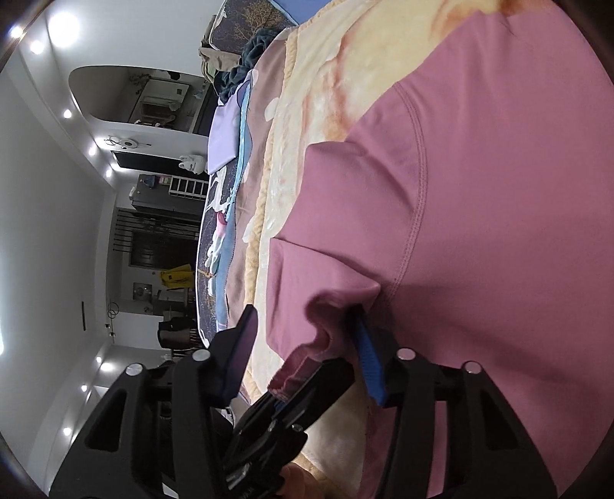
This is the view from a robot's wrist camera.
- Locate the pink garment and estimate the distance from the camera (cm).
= (479, 230), 9.4 centimetres
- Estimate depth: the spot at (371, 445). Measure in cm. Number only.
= 12.5
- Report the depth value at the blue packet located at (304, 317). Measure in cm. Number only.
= Not in frame.
